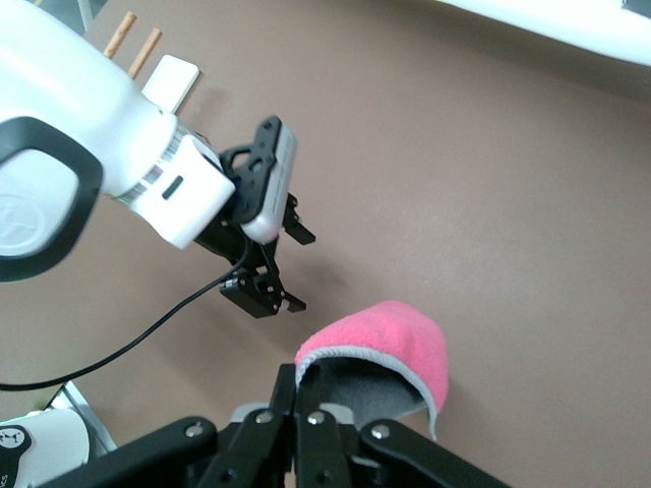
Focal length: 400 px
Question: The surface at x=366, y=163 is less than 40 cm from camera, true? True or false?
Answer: false

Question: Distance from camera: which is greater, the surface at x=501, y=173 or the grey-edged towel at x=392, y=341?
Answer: the surface at x=501, y=173

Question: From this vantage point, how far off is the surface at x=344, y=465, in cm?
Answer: 9.1 cm

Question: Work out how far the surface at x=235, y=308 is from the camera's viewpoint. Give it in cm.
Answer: 64.8 cm

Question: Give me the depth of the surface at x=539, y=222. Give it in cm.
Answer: 53.1 cm

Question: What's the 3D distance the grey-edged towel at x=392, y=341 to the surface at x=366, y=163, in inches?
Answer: 19.9 in

